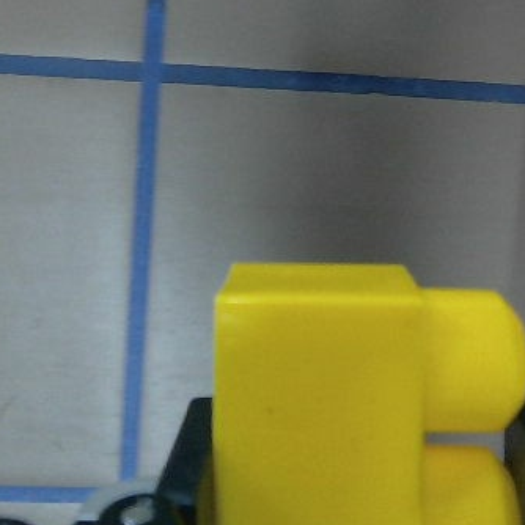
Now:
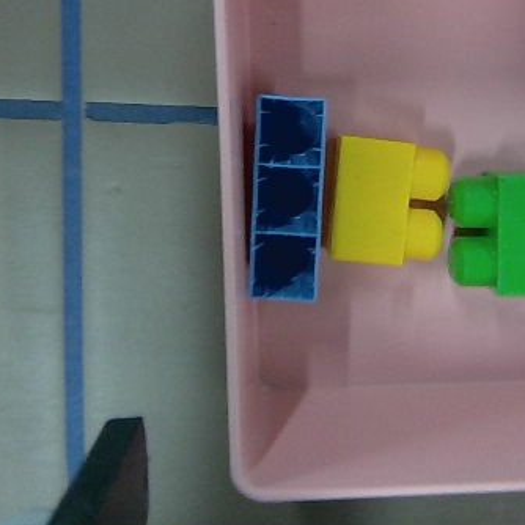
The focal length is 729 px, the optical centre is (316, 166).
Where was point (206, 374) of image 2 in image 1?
hidden
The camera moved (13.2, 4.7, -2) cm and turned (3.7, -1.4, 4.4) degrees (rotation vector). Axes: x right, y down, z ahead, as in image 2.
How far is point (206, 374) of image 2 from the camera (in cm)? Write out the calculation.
In image 1: hidden, so can't triangulate
Depth by eye ≈ 44.4 cm
